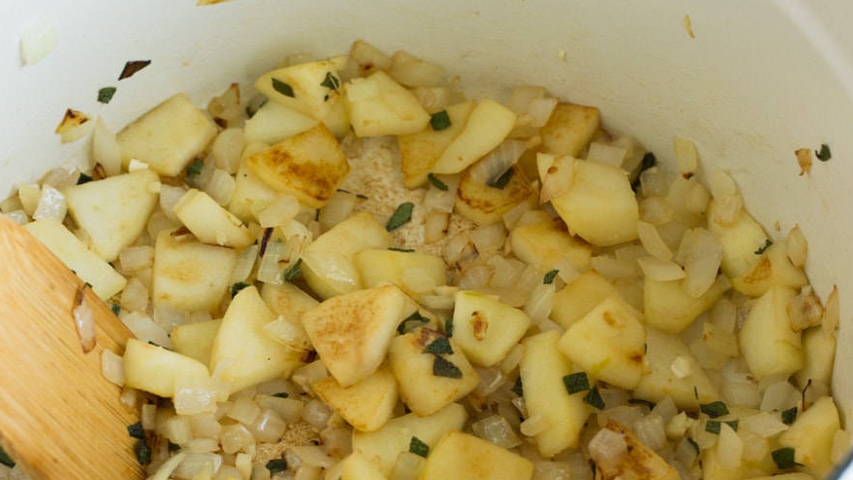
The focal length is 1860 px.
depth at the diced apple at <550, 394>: 441 mm
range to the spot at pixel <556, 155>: 487 mm
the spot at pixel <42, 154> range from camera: 477 mm
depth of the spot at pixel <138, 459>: 434 mm
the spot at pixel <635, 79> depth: 482 mm
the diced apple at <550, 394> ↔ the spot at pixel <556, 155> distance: 77 mm
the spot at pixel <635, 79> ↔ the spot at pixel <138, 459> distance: 163 mm
